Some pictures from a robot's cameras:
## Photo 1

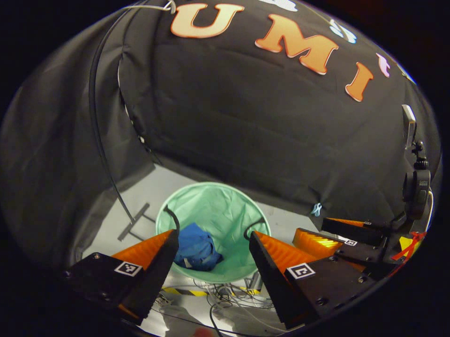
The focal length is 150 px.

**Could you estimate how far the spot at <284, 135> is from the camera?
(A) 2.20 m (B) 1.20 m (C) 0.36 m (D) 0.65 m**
(C)

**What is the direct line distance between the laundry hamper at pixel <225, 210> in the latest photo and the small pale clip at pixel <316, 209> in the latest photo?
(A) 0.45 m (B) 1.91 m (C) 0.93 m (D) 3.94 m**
(A)

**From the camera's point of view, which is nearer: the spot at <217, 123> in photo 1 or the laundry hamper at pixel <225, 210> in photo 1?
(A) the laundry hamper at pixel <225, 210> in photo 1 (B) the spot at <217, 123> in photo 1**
(A)

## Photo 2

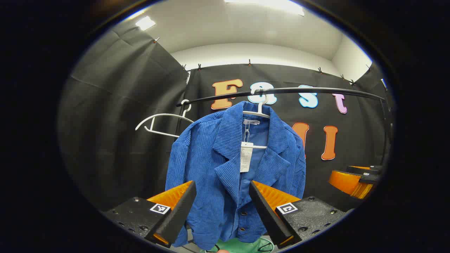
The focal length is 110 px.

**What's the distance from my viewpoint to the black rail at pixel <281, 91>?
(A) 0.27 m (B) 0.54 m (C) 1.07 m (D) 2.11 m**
(A)

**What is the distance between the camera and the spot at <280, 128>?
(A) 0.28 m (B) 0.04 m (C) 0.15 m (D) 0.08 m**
(A)

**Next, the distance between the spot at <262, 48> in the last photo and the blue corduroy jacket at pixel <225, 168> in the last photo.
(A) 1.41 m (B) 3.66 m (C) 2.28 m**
(C)

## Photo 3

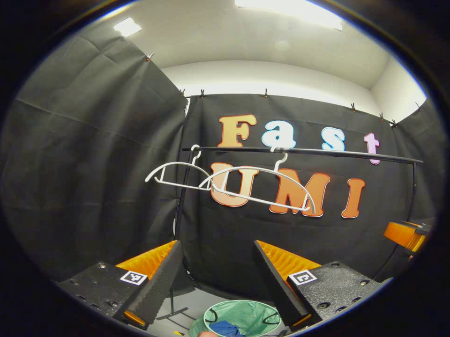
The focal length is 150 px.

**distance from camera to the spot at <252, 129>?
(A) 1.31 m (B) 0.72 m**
(B)

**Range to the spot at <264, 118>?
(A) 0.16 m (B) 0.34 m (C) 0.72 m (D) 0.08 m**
(C)

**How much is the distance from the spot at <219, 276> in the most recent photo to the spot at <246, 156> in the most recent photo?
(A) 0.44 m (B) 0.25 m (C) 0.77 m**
(C)

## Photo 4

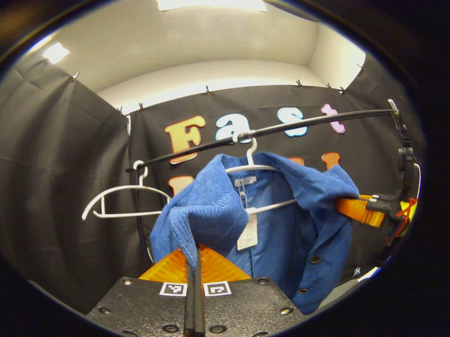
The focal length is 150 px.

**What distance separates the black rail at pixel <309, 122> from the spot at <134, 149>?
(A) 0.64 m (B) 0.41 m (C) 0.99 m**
(C)

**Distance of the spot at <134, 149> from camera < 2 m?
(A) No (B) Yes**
(B)

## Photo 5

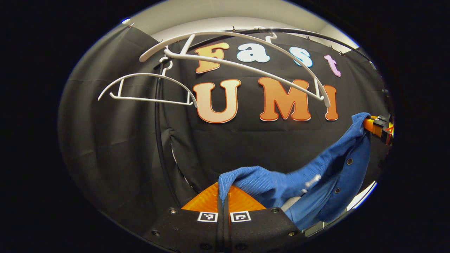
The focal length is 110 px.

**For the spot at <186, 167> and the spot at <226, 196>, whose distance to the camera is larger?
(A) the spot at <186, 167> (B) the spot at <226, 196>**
(A)

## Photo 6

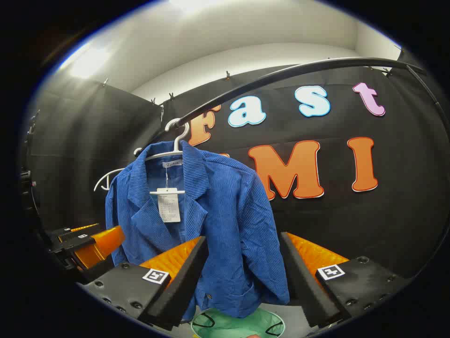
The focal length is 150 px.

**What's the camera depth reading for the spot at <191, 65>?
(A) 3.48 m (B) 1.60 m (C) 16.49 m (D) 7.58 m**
(B)

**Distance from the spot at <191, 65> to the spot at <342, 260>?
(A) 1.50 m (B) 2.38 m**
(B)

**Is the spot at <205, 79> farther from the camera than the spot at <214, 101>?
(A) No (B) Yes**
(B)

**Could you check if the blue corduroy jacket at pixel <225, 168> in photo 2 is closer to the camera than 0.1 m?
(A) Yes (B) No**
(B)

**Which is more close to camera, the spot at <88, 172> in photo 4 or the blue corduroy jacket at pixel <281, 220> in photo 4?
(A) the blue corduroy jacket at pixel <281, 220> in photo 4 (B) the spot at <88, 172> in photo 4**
(A)

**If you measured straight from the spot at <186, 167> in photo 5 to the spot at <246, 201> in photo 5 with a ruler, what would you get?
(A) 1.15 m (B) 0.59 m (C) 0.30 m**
(B)

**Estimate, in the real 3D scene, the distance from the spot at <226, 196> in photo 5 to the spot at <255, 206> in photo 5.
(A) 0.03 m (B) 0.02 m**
(A)

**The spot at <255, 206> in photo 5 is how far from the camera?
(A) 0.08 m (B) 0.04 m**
(A)

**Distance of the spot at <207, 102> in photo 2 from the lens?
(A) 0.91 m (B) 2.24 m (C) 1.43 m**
(A)

